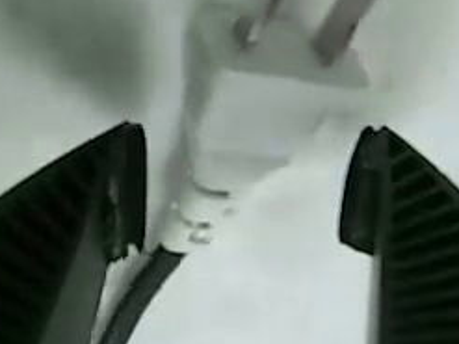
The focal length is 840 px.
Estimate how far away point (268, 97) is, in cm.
11.6
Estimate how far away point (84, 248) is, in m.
0.11
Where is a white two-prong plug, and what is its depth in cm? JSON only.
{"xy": [274, 80], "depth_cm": 11.4}
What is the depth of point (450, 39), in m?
0.12
